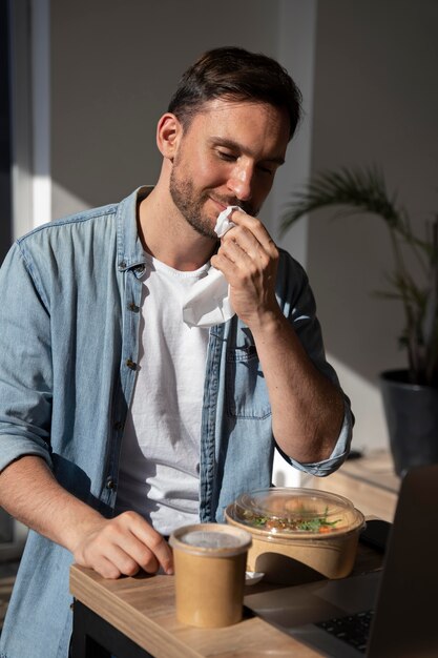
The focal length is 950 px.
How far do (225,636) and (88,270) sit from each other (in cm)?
81

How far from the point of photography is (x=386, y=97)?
4324mm

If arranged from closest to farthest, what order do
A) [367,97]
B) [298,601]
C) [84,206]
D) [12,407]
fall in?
1. [298,601]
2. [12,407]
3. [84,206]
4. [367,97]

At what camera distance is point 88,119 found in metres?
3.57

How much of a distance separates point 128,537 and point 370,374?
132 inches

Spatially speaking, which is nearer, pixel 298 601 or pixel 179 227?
pixel 298 601

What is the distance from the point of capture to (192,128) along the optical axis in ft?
5.67

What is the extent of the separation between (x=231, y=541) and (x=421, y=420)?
121 inches

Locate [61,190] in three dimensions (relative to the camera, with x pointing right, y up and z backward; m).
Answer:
(-0.59, 0.51, -3.55)

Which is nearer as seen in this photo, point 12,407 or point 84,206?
point 12,407

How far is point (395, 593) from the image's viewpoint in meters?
1.04

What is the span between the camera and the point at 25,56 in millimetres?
3596

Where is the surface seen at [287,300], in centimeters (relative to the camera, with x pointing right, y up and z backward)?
(13, 6, -185)

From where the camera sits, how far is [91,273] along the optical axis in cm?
173

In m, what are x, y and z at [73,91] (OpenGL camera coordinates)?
(-0.54, 0.87, -3.52)

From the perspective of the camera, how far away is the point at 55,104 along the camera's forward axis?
3502mm

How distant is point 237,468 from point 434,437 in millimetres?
2511

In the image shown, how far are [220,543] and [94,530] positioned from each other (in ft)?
0.82

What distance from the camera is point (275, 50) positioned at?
4.09 meters

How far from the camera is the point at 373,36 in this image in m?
4.22

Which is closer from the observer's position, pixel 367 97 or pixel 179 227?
pixel 179 227

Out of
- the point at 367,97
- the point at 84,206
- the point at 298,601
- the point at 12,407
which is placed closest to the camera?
the point at 298,601

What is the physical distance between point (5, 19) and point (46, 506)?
2.66 m
